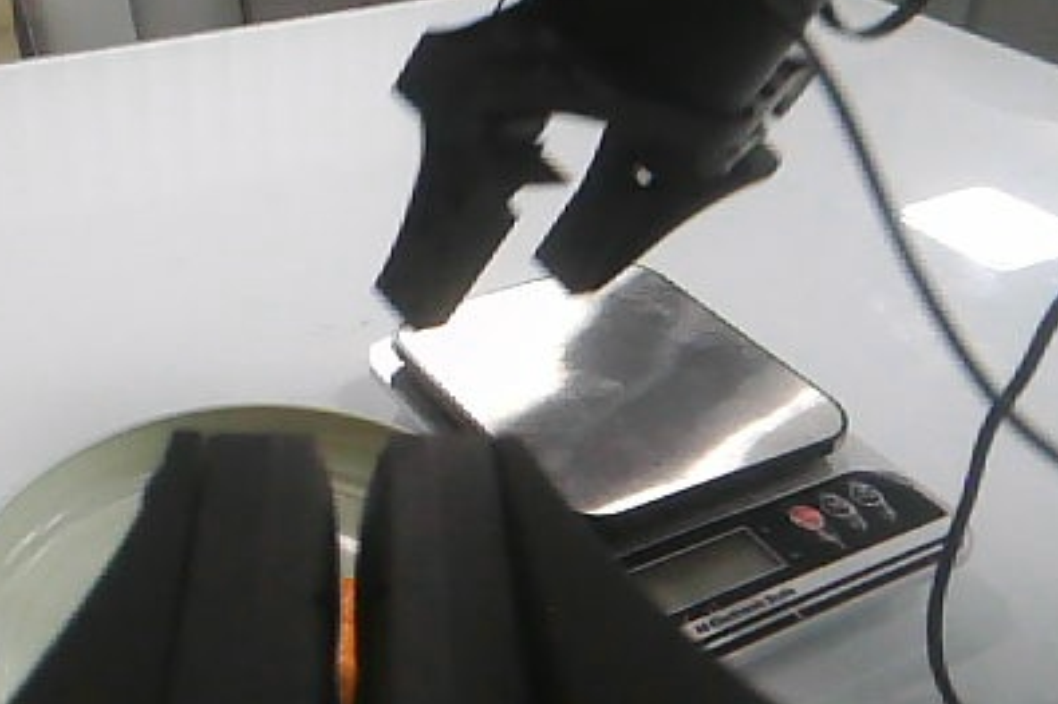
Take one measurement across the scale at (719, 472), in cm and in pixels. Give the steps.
Actual span ≈ 18.9 cm
Opposite edges: (491, 295), (854, 595)
Span in the image = √((854 − 491)² + (595 − 295)²) = 471 px
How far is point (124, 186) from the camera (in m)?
0.74
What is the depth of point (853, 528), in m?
0.47
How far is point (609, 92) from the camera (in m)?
0.32
